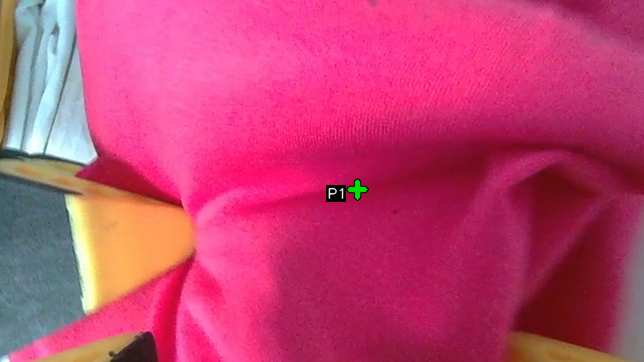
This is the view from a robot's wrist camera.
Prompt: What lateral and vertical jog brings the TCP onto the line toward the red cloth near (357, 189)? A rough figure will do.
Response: 0 inches right; 1 inch up

